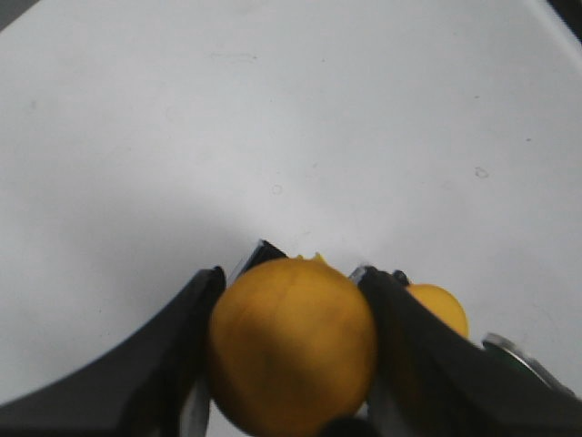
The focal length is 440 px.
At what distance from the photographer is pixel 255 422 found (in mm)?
97

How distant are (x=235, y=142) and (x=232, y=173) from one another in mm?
17

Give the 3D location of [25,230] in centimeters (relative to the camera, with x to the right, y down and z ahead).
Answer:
(-12.8, 1.6, 21.6)

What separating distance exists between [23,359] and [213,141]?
0.455 feet

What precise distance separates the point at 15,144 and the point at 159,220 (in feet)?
0.251

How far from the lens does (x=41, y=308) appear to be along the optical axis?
21.5cm

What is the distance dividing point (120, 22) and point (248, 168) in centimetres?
10.0

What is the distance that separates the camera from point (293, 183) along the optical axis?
249 mm

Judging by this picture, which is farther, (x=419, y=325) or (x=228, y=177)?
(x=228, y=177)

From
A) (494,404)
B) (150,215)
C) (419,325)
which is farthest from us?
(150,215)

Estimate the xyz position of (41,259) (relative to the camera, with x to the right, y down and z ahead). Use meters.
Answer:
(-0.121, 0.029, 0.217)

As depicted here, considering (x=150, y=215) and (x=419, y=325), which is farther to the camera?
(x=150, y=215)

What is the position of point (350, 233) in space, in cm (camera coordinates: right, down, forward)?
(3.4, 2.0, 25.4)

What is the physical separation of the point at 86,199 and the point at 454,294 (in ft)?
0.692

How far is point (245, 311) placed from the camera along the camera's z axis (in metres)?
0.101

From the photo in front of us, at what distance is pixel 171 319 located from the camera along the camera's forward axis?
0.304 ft

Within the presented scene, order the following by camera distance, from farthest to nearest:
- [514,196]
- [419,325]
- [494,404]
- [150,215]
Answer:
[514,196]
[150,215]
[419,325]
[494,404]

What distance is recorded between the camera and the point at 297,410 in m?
0.095

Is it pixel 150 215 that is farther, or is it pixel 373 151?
pixel 373 151

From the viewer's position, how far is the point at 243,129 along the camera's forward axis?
0.245m

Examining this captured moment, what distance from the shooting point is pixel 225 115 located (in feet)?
0.797

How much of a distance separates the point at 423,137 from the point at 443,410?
0.709 feet

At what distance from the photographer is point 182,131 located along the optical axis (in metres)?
0.237
